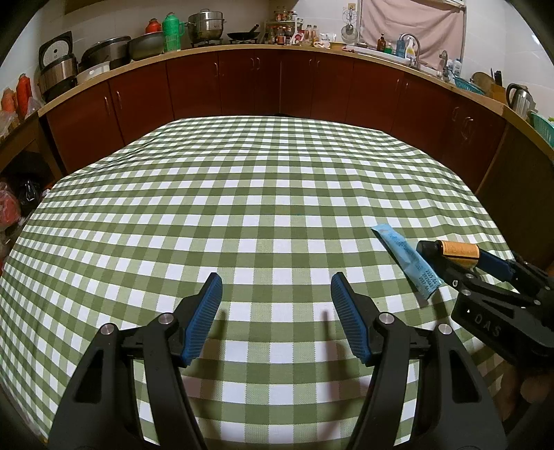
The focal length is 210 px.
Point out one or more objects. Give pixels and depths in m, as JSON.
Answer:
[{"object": "sachet", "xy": [407, 263], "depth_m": 0.152}]

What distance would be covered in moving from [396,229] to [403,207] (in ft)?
0.133

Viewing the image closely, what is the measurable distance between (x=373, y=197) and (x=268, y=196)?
0.115 meters

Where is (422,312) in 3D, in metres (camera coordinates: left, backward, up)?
(-0.113, -0.130, -0.068)

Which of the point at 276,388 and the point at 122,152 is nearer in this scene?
the point at 276,388

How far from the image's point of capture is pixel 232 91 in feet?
4.166

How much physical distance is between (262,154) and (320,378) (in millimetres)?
265

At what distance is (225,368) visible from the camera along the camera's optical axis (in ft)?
0.355

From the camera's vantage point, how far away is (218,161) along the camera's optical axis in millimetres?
264

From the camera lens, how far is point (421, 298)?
138 mm

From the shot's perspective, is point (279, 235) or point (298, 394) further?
point (279, 235)

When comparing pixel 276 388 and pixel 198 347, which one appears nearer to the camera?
pixel 198 347

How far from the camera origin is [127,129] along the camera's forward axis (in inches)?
31.76

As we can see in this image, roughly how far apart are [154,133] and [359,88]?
1.531 meters

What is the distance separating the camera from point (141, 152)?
31.5 centimetres

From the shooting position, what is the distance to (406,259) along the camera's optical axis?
0.153 metres

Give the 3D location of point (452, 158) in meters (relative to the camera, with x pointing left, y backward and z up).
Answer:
(-1.358, -1.199, 0.517)

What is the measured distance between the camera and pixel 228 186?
0.229 m
